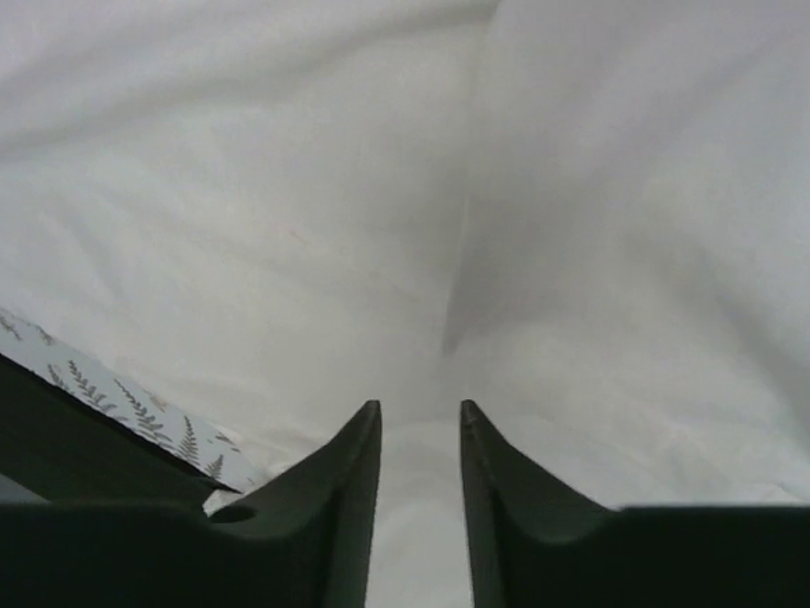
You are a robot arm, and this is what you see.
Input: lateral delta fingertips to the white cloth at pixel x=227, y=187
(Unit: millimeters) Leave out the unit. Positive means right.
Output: -71
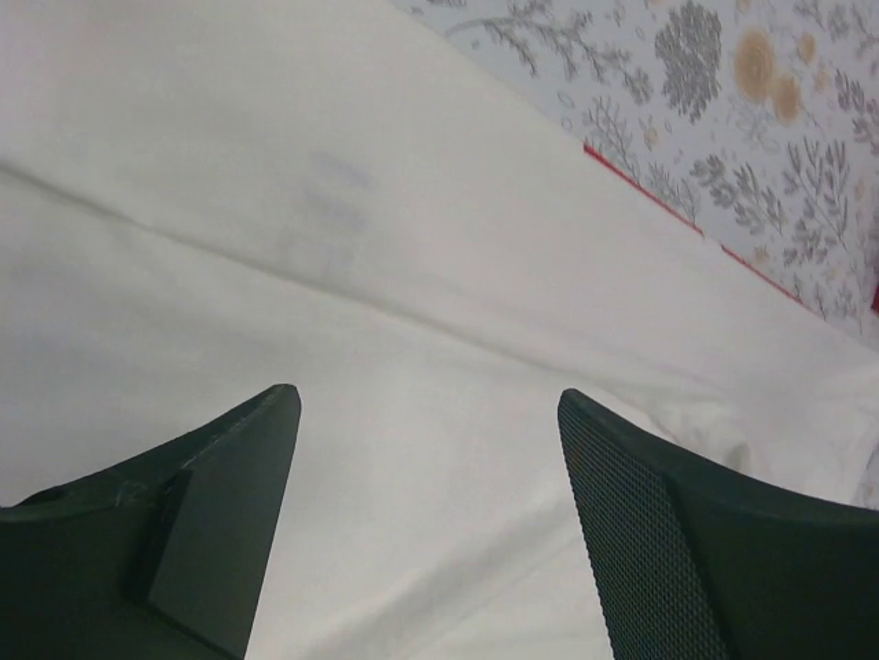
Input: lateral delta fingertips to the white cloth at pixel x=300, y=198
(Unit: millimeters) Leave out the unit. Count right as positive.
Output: -49
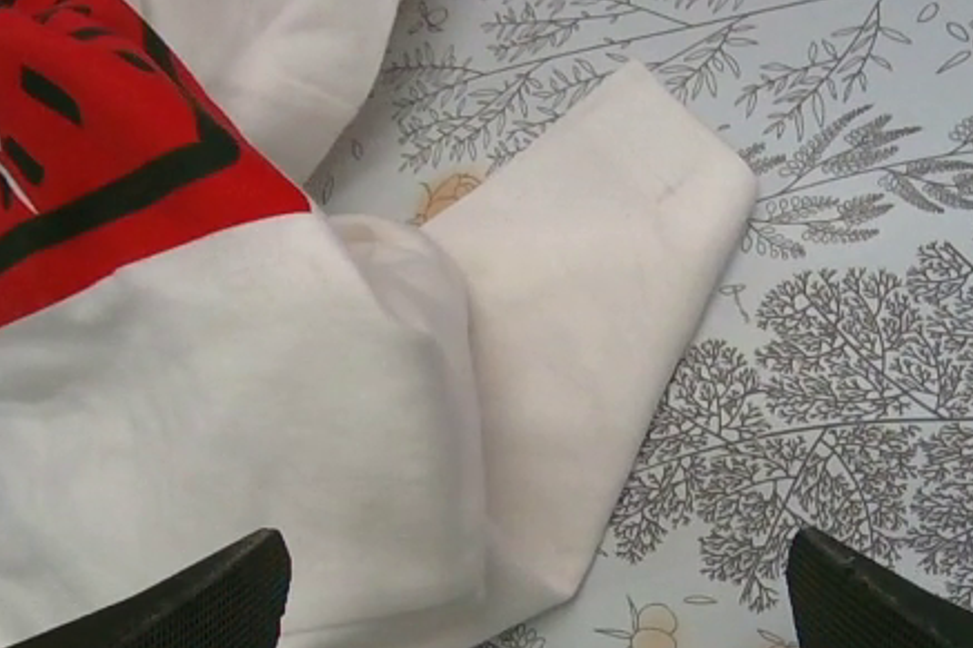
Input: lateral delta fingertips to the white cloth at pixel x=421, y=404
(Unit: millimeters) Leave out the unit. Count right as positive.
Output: -23
